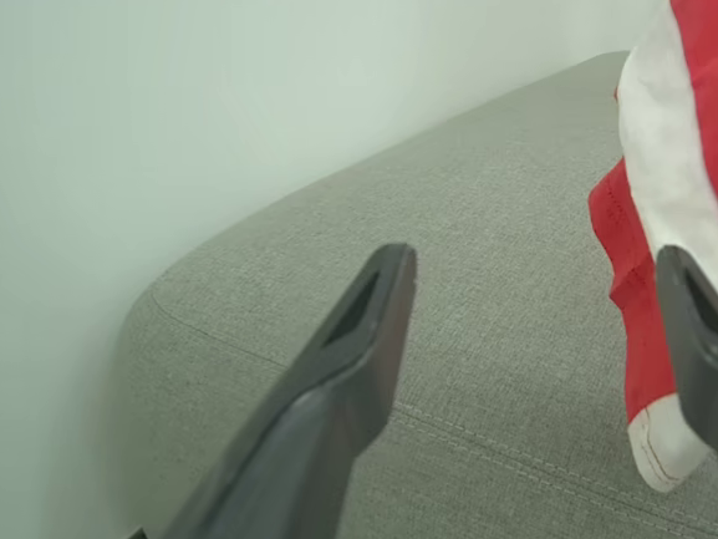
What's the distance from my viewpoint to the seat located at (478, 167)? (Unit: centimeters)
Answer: Somewhere near 55.4 centimeters.
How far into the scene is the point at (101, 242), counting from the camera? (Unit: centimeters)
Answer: Looks like 53.7 centimeters.
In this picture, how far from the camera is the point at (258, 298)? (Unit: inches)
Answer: It's roughly 17.6 inches from the lens.
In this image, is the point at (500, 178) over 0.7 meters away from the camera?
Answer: no
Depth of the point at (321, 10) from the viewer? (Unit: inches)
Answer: The depth is 24.1 inches.
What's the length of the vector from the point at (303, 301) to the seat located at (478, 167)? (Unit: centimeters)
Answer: Just about 22.2 centimeters.
